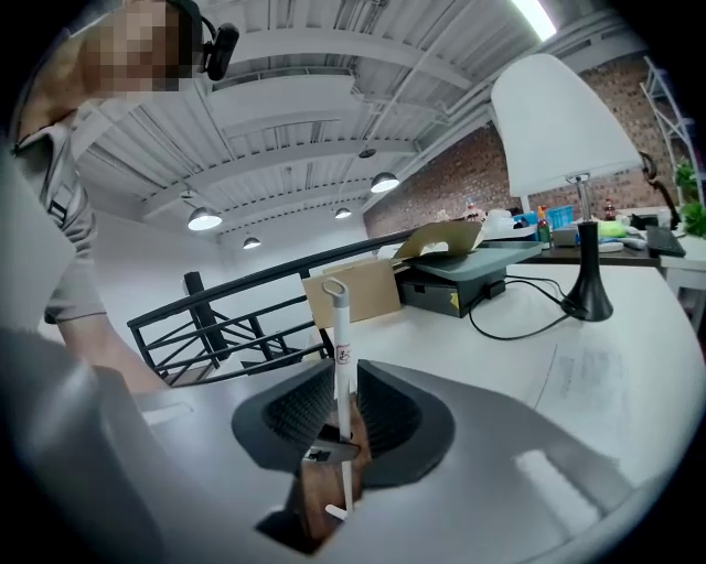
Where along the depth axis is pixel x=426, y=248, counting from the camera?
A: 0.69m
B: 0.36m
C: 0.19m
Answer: B
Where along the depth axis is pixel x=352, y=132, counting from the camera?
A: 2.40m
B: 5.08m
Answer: A
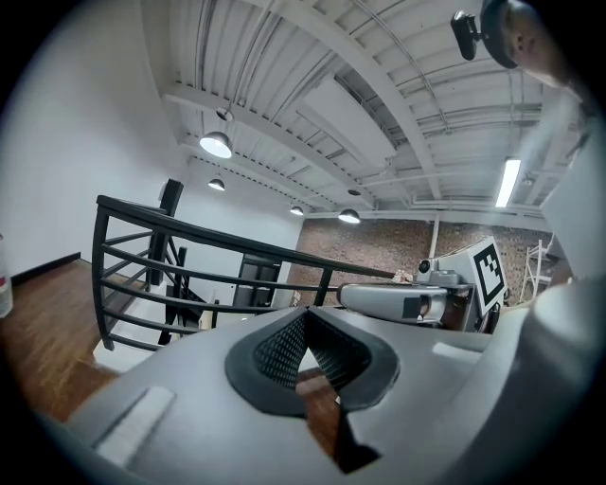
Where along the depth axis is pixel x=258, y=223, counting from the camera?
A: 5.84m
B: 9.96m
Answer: A
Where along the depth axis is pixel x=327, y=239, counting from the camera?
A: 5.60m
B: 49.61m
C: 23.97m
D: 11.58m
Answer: A
